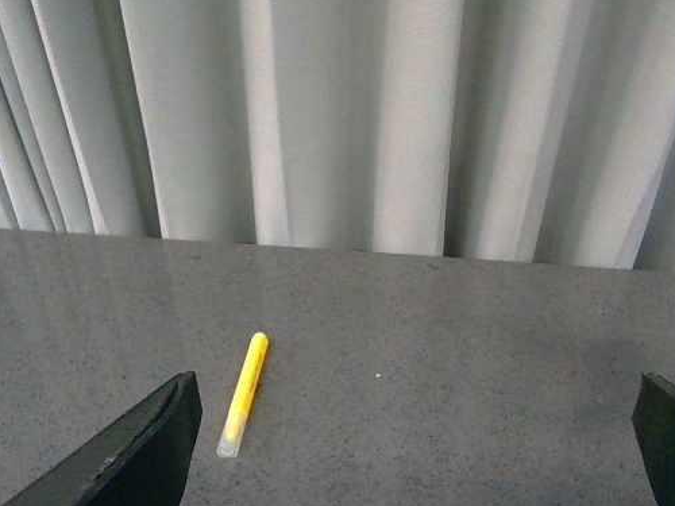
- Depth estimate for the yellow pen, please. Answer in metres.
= 0.437
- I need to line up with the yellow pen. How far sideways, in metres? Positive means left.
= 0.105
